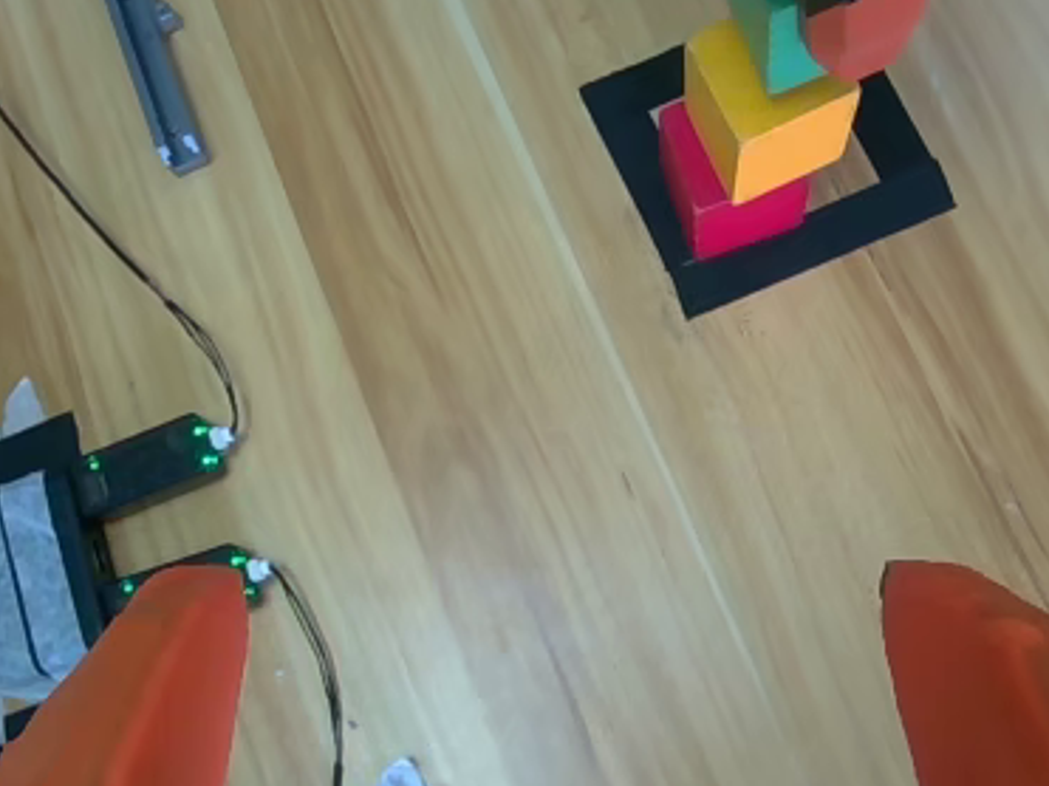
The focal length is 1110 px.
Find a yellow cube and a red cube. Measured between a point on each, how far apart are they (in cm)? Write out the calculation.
Yellow cube: at (764, 142), depth: about 32.7 cm
Red cube: at (722, 227), depth: about 38.1 cm
Offset across the image: about 1.0 cm
Depth offset = 38.1 - 32.7 = 5.4 cm
Straight-line distance = sqrt(offset across the image^2 + depth offset^2) = sqrt(1.0^2 + 5.4^2) = 5.5 cm
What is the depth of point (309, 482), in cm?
41.1
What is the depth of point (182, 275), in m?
0.43
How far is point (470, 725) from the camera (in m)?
0.39
